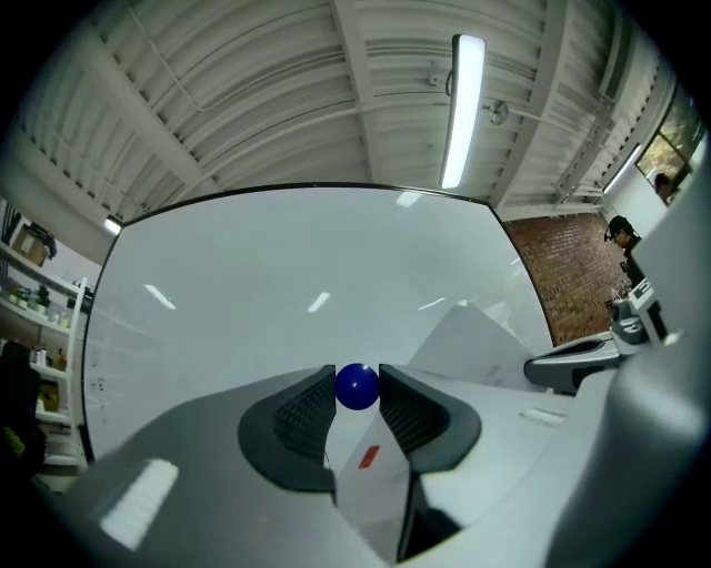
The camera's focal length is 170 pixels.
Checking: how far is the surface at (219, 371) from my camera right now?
6.7 inches
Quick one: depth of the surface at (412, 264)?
10.9 inches
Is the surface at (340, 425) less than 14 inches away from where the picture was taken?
yes
